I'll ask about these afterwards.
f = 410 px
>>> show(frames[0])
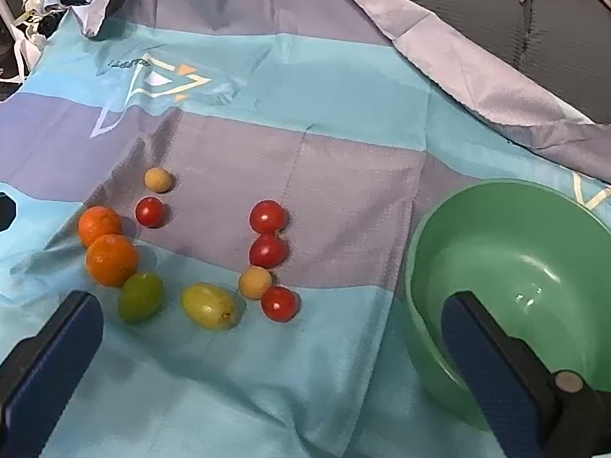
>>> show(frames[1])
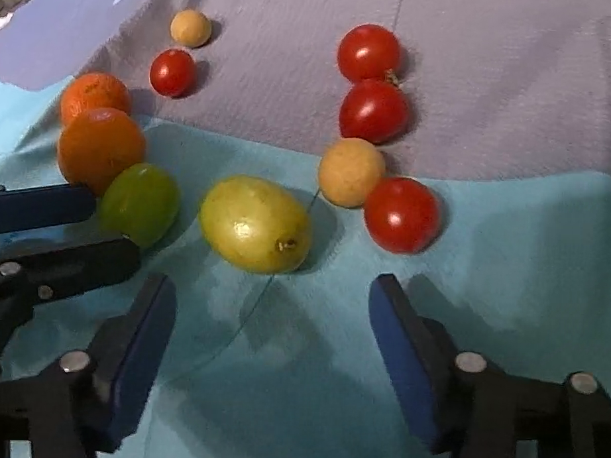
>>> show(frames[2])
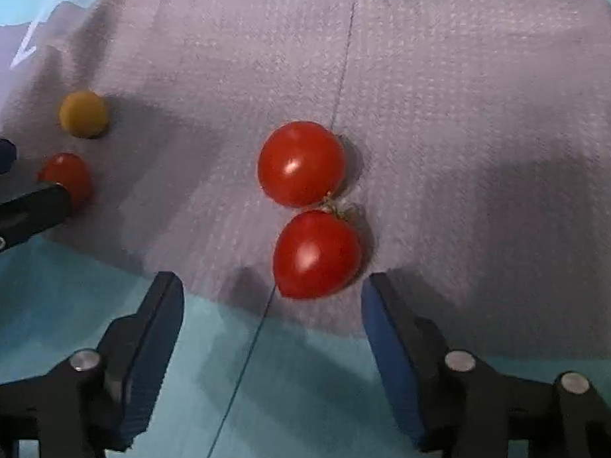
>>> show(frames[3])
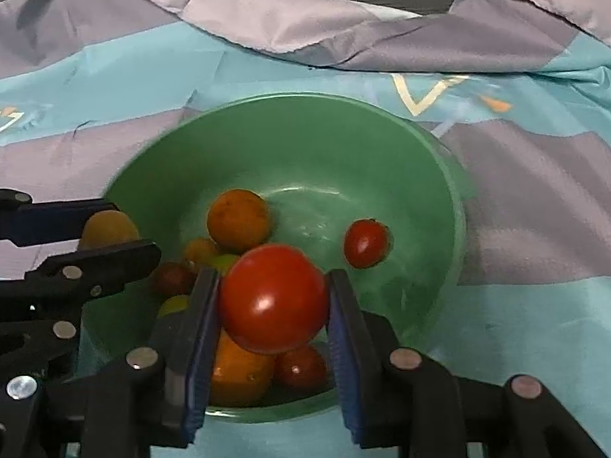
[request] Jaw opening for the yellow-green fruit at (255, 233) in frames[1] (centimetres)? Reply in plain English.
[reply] Width-wise, the yellow-green fruit at (255, 233) in frames[1] comes in at 4.4 cm.
